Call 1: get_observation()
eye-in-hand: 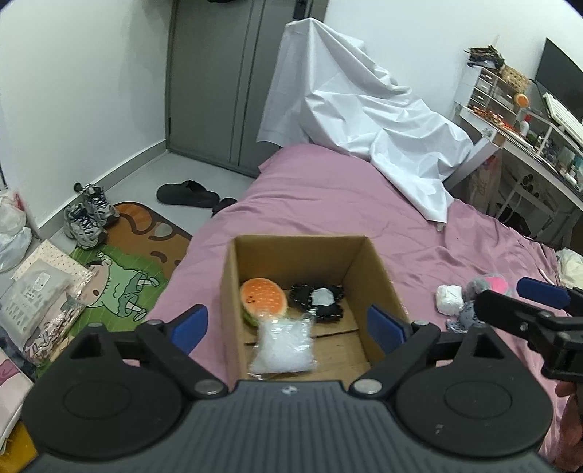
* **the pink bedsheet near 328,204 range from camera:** 0.493m.
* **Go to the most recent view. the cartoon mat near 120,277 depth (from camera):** 0.796m.
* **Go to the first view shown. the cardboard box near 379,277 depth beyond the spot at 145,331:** 0.190m.
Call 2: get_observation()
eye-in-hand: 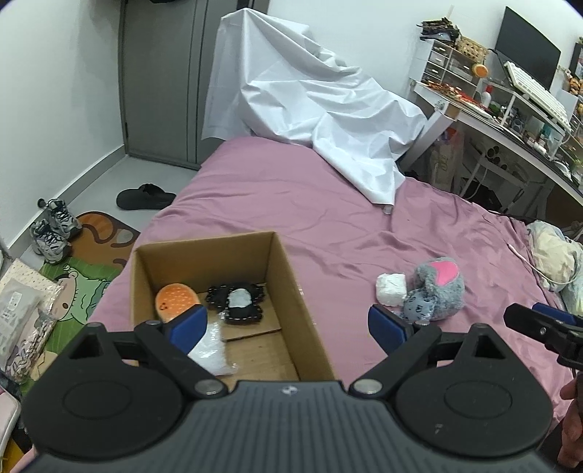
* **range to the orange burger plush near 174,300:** 0.274m.
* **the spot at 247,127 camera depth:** 0.692m.
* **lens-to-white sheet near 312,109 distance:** 0.696m.
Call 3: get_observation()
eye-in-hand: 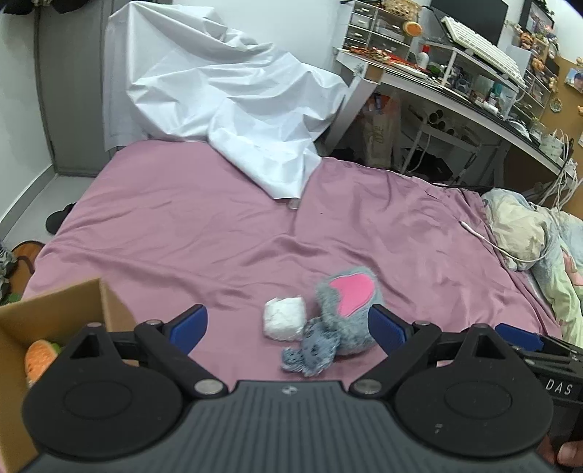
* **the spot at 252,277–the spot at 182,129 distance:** 0.388m.
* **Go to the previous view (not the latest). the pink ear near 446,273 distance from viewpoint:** 0.316m.
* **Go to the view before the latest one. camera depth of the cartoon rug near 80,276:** 0.760m.
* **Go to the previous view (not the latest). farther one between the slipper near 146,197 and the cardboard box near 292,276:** The slipper.
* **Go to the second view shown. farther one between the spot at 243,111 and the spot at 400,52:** The spot at 400,52.
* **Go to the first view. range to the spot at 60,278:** 0.655m.
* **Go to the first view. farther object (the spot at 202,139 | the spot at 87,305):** The spot at 202,139.
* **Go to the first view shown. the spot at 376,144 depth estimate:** 0.660m.
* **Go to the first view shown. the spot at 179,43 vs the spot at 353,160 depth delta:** 0.396m.
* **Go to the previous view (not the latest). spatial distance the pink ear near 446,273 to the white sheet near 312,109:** 0.580m.
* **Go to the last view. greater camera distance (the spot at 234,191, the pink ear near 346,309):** The spot at 234,191.
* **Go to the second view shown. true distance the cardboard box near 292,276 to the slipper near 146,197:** 1.019m.
